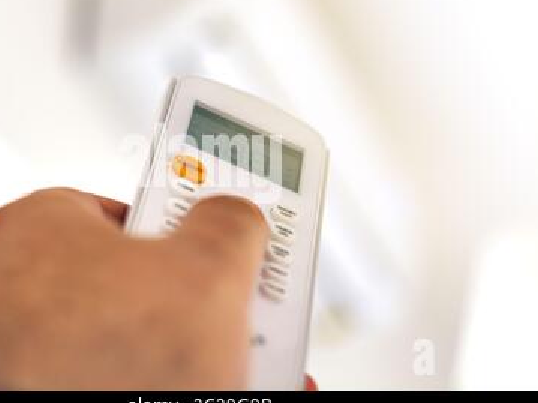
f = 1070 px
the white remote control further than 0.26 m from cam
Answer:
yes
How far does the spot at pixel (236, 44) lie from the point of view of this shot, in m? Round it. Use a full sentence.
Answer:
The spot at pixel (236, 44) lies at roughly 0.50 m from the camera.
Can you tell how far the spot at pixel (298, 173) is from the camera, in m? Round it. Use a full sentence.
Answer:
The distance from the camera to the spot at pixel (298, 173) is 0.40 m.
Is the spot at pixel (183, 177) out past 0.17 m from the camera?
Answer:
yes
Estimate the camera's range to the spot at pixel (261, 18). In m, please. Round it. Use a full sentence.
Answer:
The depth of the spot at pixel (261, 18) is 0.49 m.
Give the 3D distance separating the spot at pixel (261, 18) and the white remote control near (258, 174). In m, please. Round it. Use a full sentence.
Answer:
The actual distance between the spot at pixel (261, 18) and the white remote control near (258, 174) is close to 0.13 m.
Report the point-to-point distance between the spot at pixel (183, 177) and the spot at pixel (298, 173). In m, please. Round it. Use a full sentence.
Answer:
The straight-line distance between the spot at pixel (183, 177) and the spot at pixel (298, 173) is 0.05 m.
